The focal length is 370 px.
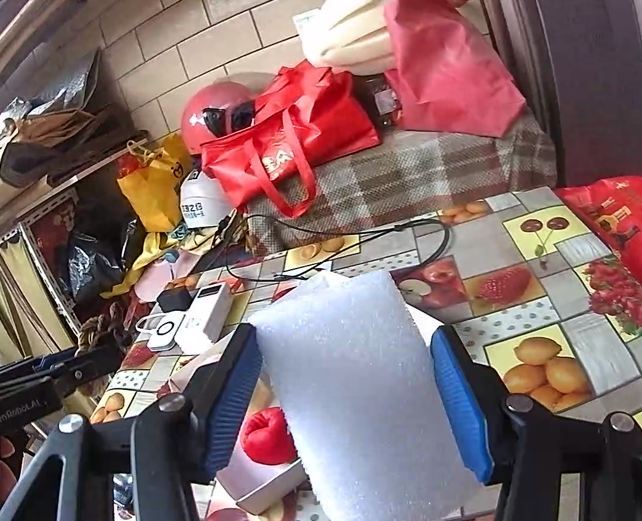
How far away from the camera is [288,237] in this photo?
0.906m

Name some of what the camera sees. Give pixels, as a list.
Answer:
- white foam block (356,399)

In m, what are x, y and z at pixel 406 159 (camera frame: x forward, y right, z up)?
(0.741, 0.180, 0.212)

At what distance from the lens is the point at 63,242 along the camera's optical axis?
1.045m

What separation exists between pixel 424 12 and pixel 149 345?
33.53 inches

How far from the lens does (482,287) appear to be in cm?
47.1

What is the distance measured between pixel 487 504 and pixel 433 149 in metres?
0.652

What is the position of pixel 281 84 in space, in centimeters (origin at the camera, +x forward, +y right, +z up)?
(78.0, -9.7, 40.7)

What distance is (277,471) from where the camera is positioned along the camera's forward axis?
34.6 centimetres

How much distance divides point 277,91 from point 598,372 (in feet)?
2.643

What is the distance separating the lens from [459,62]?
61.2 centimetres

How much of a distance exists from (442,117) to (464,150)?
8.3 cm

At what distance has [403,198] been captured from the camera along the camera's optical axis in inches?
31.10

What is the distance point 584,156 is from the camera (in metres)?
0.635

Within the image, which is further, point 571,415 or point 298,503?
point 298,503

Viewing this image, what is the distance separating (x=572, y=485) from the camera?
214 mm

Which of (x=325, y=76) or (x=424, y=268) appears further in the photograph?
(x=325, y=76)

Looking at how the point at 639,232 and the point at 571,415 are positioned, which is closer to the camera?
the point at 571,415
